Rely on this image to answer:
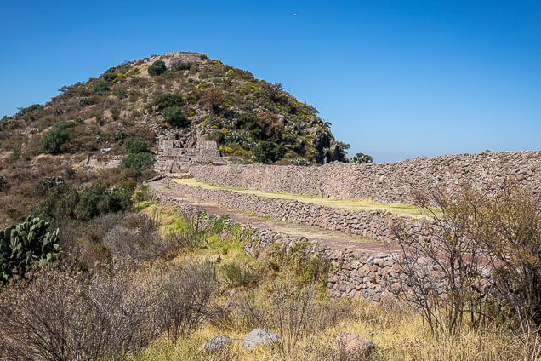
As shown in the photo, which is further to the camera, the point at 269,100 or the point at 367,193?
the point at 269,100

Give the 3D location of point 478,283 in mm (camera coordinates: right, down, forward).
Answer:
(2872, 1420, 5069)

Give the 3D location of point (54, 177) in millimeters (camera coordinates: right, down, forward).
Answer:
(-19146, -266, 31160)

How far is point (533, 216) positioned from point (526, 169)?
26.2ft

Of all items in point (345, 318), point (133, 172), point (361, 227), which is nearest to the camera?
point (345, 318)

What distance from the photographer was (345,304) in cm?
691

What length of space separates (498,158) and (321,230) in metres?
6.24

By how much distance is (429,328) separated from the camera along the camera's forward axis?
198 inches

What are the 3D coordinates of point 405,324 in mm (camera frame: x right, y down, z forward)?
(1963, 2106, 5291)

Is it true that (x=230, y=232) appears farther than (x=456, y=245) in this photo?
Yes

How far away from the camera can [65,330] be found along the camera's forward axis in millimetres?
3290

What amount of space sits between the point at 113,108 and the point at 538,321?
57944 millimetres

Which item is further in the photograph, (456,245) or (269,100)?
(269,100)

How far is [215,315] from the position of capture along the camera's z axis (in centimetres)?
623

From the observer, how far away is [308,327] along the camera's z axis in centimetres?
498

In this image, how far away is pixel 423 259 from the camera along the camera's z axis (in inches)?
254

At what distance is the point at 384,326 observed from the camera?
17.9ft

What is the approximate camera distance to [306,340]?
434cm

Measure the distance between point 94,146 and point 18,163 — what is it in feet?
27.3

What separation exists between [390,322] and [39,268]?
9.50 meters

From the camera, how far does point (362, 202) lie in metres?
15.8

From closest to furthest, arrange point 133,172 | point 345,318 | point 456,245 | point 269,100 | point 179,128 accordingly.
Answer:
point 456,245, point 345,318, point 133,172, point 179,128, point 269,100

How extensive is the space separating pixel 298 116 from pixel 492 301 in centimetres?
5514
